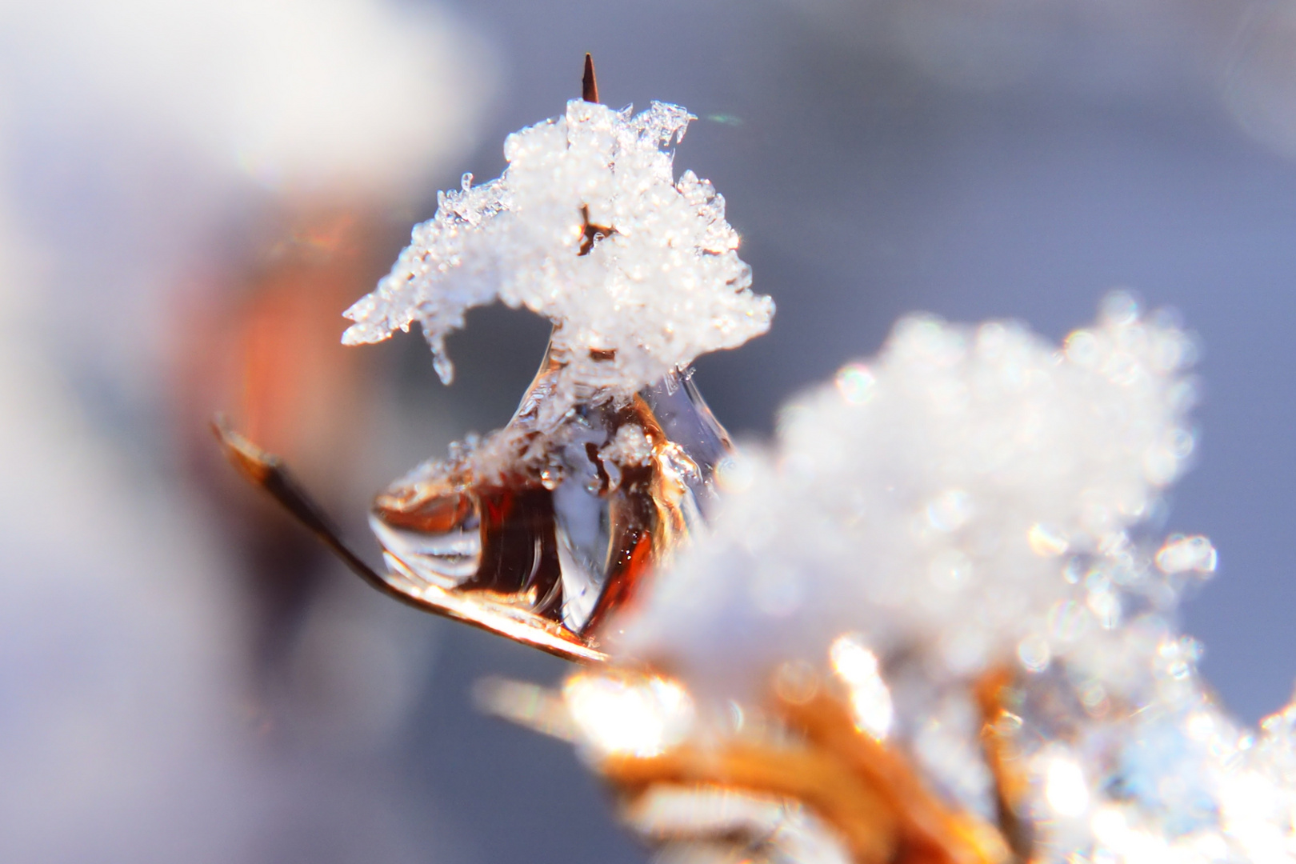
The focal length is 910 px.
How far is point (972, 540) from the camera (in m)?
0.01
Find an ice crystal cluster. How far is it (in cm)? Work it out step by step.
Pixel: (581, 255)
Endpoints: (347, 314), (736, 248)
Size in the image = sqrt((736 - 347)**2 + (314 - 248)**2) = 395 px
Actual size ~ 1.0 cm
Distance = focal length * actual size / size in the image = 910 * 1.0 / 395 = 2.3 cm
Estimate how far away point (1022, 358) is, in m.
0.01
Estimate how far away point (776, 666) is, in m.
0.01
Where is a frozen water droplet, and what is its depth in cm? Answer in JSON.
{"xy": [560, 502], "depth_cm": 2.5}
